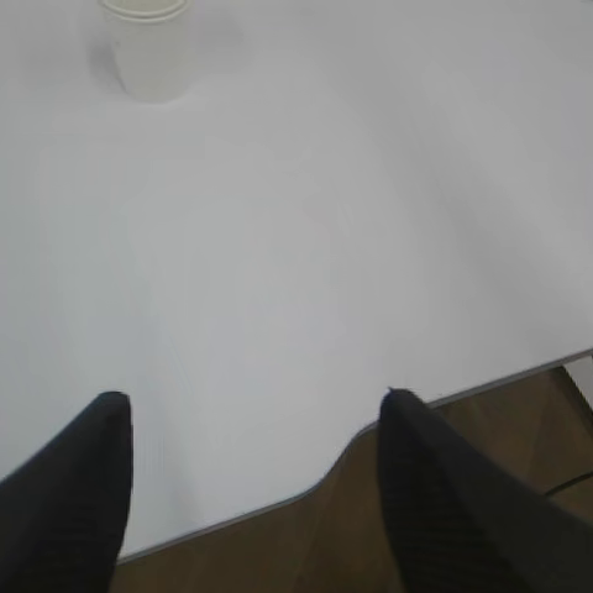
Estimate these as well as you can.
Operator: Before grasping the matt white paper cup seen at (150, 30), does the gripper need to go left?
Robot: yes
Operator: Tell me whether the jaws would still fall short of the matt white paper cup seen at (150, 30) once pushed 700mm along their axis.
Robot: no
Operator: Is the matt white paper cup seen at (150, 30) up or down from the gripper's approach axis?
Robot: up
